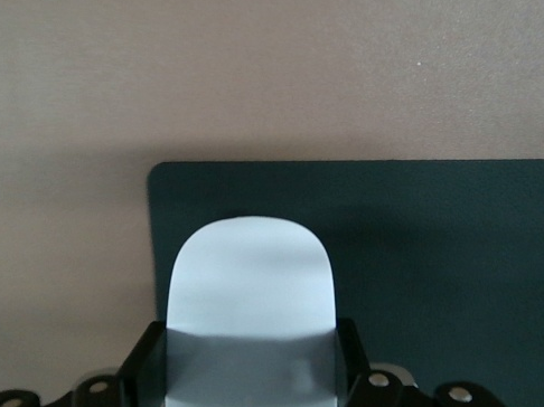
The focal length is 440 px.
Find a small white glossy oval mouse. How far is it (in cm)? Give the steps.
Position in the image: (251, 322)
Edge pixels: (167, 328), (336, 328)
Span in the image = 336 − 167 = 169 px
Real span ≈ 5.7 cm
Distance from the camera = focal length × real span ÷ span in the image = 440 × 5.7 ÷ 169 = 14.8 cm
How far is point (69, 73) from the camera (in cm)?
20.7
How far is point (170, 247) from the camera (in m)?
0.217
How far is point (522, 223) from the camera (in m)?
0.192
